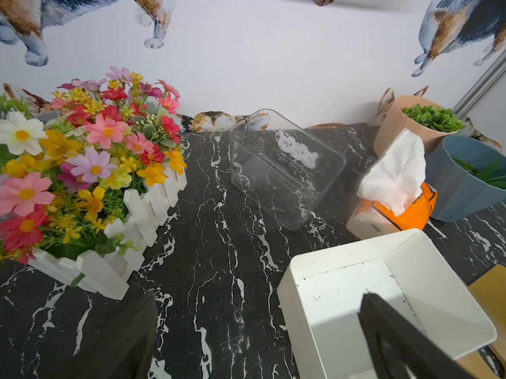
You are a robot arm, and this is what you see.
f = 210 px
Operator: Which way, right or left, must a person slide the tissue box at [373, 221] in this image to put it in line with the gripper?
Robot: left
Operator: In this photo, which way must the white rectangular box at [328, 278] travel vertically to reach the tissue box at [373, 221]: up or down?
Robot: up
Operator: Hey, are your fingertips off to the left of the white rectangular box at [328, 278]?
Robot: Yes
